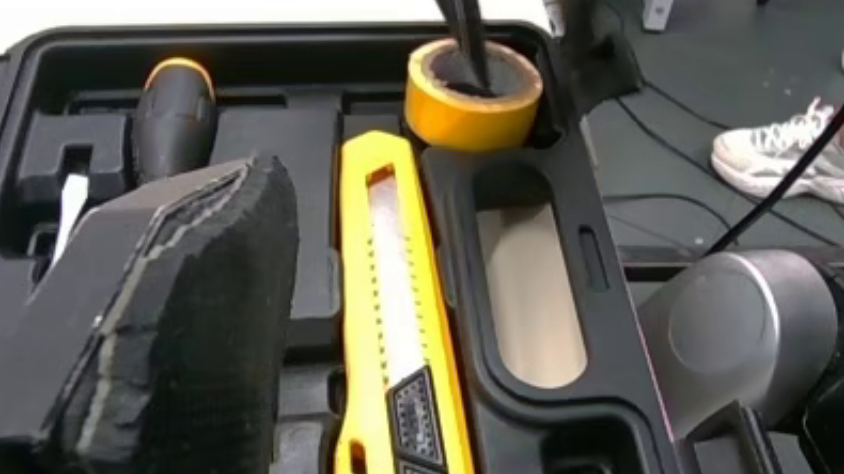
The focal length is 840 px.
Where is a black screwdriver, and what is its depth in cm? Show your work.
Location: (176, 114)
Endpoints: (134, 123), (217, 116)
Apparent span = √((217 - 134)² + (123 - 116)²) = 83 px
Actual span ≈ 2.6 cm
Depth = focal length × actual span / apparent span = 840 × 2.6 / 83 = 26.3 cm
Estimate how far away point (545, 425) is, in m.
0.223
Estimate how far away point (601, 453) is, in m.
0.234
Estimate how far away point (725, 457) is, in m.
0.209
